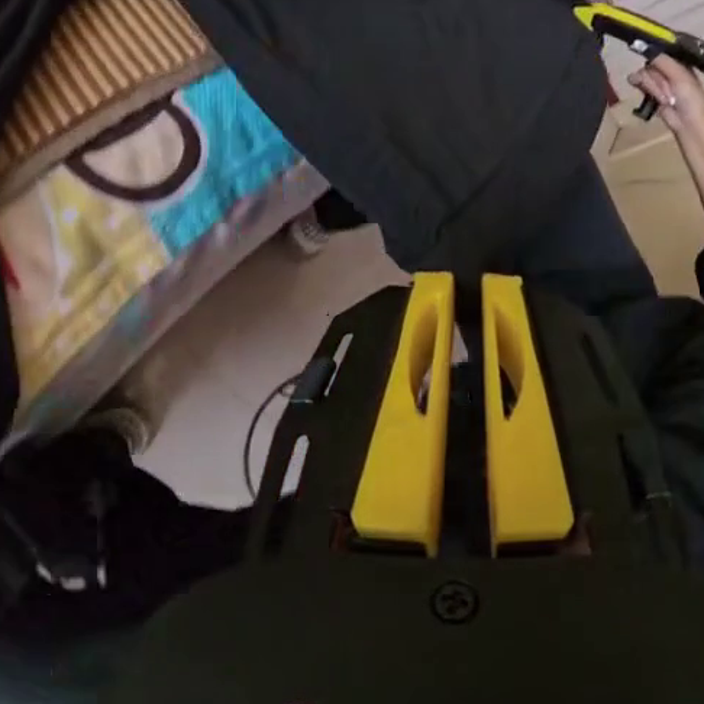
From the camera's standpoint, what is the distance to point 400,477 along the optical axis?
73 millimetres

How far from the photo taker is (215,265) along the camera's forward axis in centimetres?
27.0

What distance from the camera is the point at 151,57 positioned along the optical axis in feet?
0.618

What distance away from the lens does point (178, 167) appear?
0.214 metres

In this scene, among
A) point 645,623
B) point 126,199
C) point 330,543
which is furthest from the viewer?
point 126,199

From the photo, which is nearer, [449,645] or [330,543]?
[449,645]

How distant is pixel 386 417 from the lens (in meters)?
0.083

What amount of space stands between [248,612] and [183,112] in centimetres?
24.3

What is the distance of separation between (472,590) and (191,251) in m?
0.242

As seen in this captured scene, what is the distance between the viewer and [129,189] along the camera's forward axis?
198 millimetres

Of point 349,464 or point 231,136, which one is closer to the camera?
point 349,464

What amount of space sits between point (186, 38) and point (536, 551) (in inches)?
11.39

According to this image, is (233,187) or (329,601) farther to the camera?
(233,187)

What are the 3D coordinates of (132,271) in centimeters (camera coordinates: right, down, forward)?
(-12.4, -3.9, 21.6)

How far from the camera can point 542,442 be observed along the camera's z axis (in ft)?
0.234

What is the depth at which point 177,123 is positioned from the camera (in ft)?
0.676

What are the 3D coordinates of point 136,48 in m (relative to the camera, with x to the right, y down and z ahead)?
(-0.137, -0.160, 0.183)

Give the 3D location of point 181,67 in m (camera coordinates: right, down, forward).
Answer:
(-0.112, -0.157, 0.199)

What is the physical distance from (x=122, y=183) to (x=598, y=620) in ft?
0.812

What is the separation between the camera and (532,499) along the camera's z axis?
6.5 cm

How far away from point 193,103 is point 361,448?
228 millimetres

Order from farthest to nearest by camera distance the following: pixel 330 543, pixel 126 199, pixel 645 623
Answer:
pixel 126 199, pixel 330 543, pixel 645 623
